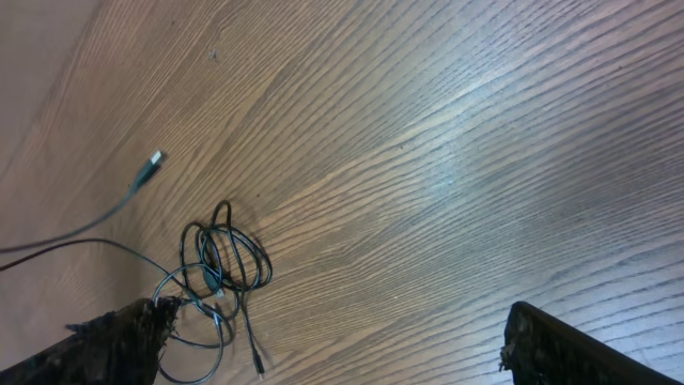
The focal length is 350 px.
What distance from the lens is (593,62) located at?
24.0 cm

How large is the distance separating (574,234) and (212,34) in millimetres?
410

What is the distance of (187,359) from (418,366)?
1.258 feet

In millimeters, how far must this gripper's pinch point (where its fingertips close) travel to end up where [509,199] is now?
235

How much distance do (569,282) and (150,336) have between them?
0.298 m

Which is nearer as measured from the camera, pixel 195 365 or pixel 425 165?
pixel 425 165

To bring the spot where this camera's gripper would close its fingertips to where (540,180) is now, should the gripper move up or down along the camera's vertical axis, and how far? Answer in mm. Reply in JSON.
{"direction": "up", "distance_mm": 43}

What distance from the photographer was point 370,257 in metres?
0.353

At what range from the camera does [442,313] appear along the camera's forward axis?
0.328 m

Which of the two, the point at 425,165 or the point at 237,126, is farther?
the point at 237,126

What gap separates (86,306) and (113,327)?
0.772 m

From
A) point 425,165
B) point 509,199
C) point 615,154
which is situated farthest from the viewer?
point 425,165

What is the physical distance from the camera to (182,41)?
16.48 inches

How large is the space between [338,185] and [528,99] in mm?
183

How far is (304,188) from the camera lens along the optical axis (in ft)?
1.233

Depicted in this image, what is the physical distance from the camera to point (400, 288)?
344mm

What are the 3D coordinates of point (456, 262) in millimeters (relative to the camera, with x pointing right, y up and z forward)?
(106, -64, 312)

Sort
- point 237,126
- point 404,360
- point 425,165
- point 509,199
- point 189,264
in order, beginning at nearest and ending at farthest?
point 509,199 → point 425,165 → point 404,360 → point 237,126 → point 189,264

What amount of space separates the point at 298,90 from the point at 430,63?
0.134 m

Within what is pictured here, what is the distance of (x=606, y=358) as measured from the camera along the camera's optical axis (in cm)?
6.4

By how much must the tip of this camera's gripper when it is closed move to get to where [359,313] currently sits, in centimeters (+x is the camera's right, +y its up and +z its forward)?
(2.2, -9.7, 27.8)

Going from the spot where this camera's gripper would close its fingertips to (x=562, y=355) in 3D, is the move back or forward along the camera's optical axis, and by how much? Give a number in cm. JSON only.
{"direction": "back", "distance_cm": 2.2}

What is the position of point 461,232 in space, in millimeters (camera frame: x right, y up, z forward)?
(108, -37, 306)

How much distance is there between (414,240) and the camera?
32.8 cm

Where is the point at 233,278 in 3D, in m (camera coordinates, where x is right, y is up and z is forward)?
(-0.139, -0.115, 0.456)

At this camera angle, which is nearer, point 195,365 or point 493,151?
point 493,151

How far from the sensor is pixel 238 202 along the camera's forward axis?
425mm
